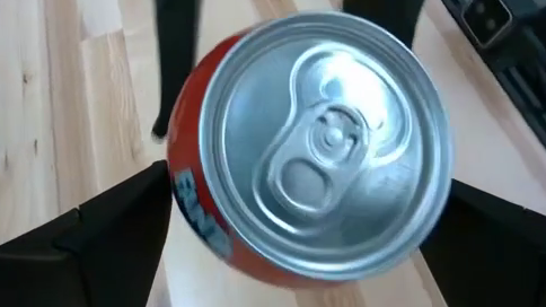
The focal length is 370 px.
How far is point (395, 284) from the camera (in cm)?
26.5
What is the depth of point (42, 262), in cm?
5.3
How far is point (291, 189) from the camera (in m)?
0.077
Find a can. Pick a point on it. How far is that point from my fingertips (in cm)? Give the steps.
Where the fingertips would meet: at (288, 179), depth ≈ 11.0 cm
Can: at (310, 140), depth ≈ 7.8 cm
Ahead = object depth - fingertip depth = 7.8 - 11.0 = -3.2 cm
Right of the fingertips ≈ 0.2 cm
Down from the fingertips ≈ -1.4 cm
Straight-line distance = √(ahead² + right² + down²) = √((-3.2)² + 0.2² + (-1.4)²) = 3.5 cm
